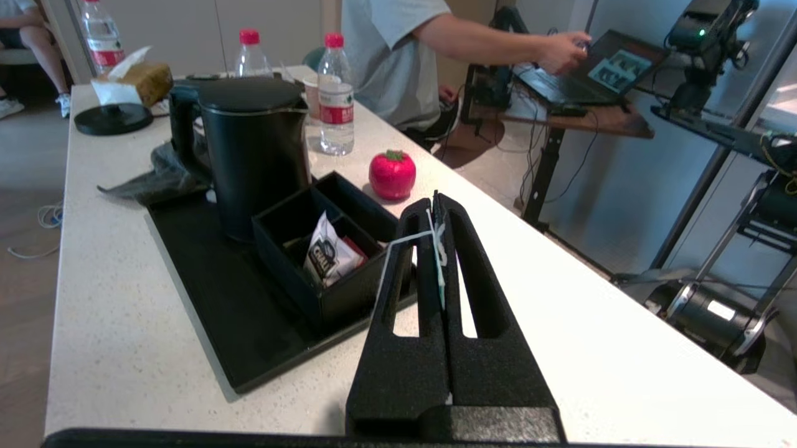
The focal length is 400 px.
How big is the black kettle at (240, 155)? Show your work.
Physical span ≈ 20.7 cm
Edges: (236, 78), (246, 241)
Apparent span = √((246 - 236)² + (241 - 78)²) = 163 px
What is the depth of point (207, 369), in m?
0.39
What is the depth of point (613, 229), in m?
1.61
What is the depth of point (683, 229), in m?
1.39
